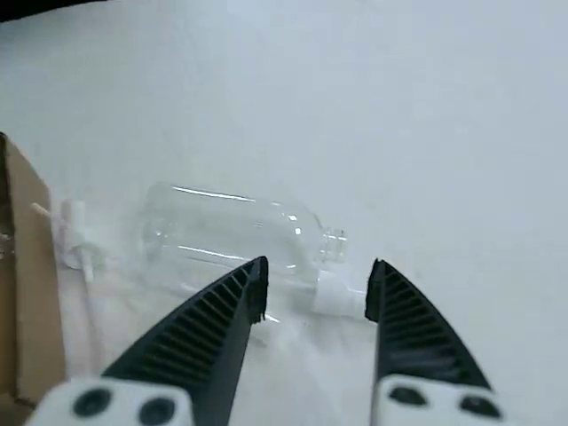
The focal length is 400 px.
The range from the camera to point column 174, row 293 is 24.1 cm.
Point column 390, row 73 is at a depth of 36.7 cm.
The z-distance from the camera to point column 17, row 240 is 20.3 cm.
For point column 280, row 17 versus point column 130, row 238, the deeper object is point column 280, row 17.
